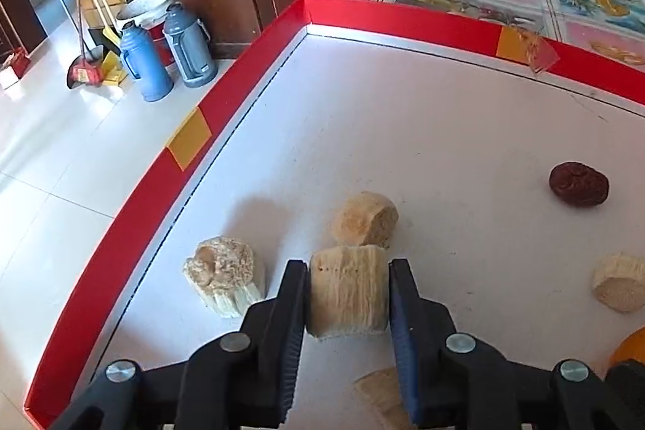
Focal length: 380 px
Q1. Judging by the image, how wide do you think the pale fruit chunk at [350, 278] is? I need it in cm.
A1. 2.1cm.

